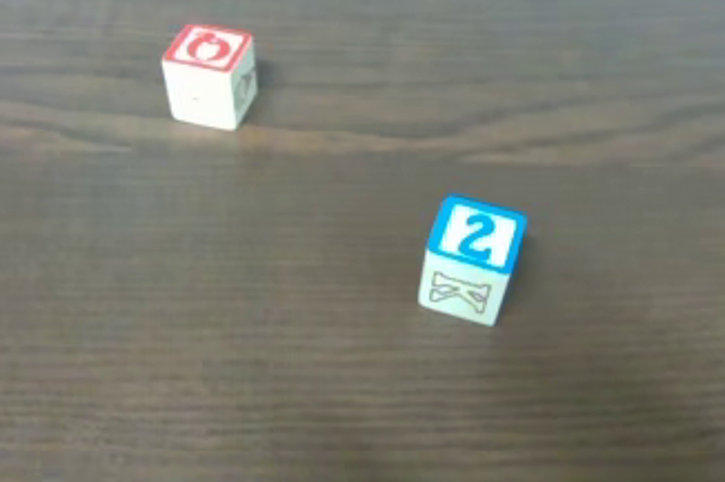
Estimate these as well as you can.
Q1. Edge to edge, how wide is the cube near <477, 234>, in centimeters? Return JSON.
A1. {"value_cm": 2.9}

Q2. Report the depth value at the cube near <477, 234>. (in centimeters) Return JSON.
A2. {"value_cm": 24.6}

